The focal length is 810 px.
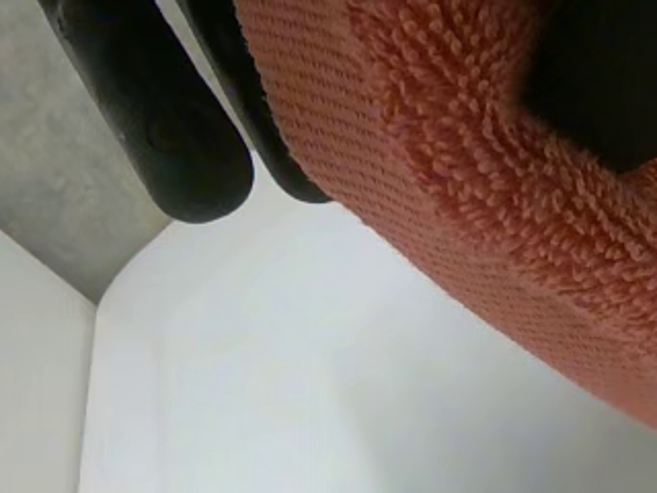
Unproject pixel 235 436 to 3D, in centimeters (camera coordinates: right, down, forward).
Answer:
(-4.4, 9.1, 39.7)

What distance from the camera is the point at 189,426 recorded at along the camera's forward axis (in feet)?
1.427

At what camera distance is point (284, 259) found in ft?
1.656

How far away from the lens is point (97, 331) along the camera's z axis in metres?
0.631

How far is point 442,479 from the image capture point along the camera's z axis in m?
0.280

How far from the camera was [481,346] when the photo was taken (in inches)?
12.48

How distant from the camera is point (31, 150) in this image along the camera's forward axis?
64.7cm

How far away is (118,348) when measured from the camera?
580 millimetres

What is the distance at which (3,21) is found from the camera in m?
0.606

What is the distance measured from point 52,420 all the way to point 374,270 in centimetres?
23.1

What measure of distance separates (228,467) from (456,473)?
0.456ft

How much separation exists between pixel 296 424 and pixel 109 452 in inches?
6.38

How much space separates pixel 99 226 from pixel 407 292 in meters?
0.374

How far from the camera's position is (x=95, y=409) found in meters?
0.536

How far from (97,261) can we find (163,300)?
5.21 inches

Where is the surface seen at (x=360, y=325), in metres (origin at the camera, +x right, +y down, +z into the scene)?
(0.016, 0.038, 0.392)

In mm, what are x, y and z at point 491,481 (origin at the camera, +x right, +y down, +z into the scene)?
(54, 77, 263)
